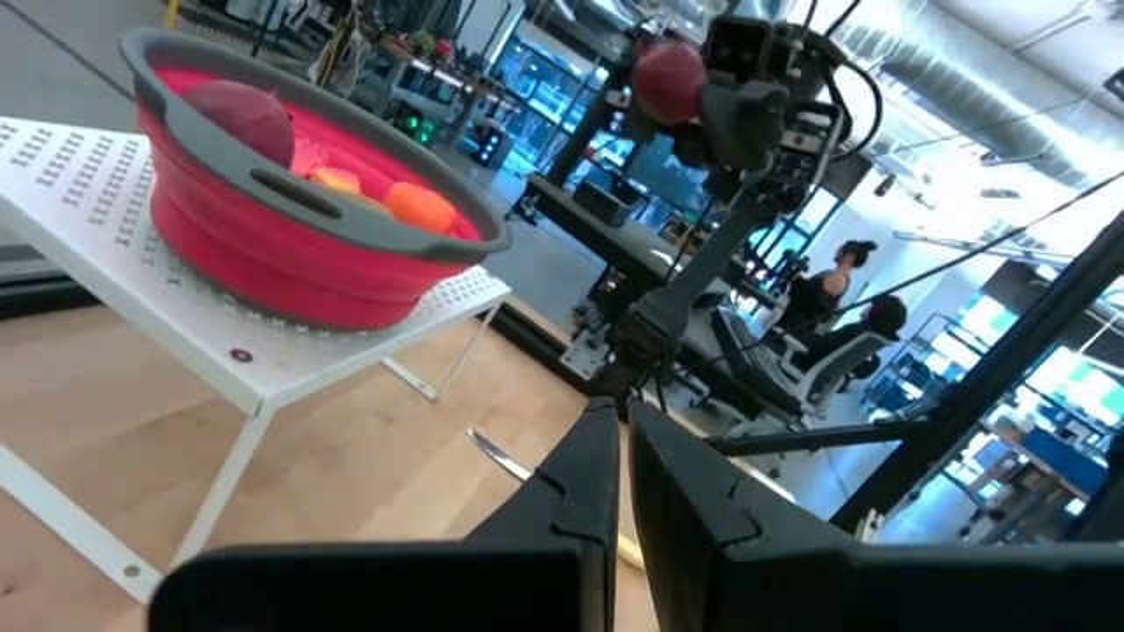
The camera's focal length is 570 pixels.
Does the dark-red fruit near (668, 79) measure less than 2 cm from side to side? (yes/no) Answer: no
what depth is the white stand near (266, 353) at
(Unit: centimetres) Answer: 24.8 cm
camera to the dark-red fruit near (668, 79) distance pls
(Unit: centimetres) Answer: 35.3 cm
